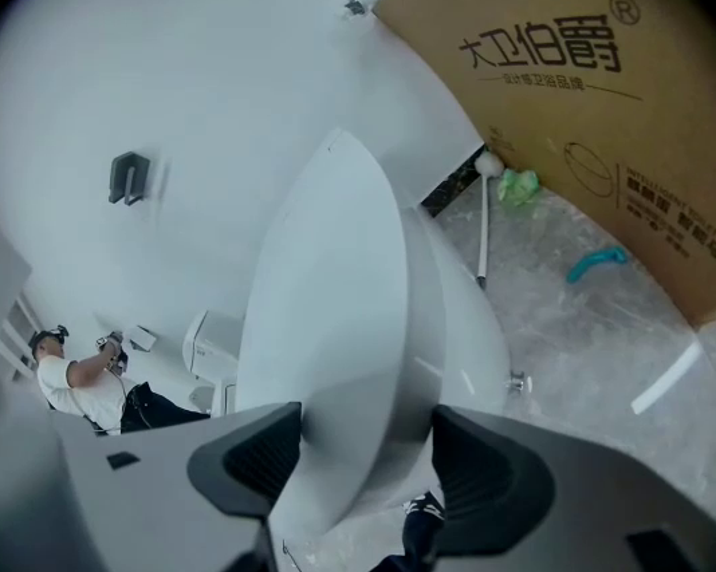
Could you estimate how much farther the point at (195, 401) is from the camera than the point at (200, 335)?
49.5 centimeters
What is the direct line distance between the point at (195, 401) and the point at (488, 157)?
222.8 centimeters
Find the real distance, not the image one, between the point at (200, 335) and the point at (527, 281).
108.3 centimeters
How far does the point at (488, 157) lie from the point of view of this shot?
57.8 centimeters
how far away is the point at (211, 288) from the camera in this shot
85.9 centimeters
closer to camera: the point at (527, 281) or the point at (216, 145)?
The point at (527, 281)
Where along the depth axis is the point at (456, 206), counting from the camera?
71.4 centimeters
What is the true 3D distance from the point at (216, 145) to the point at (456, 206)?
84.6 centimeters
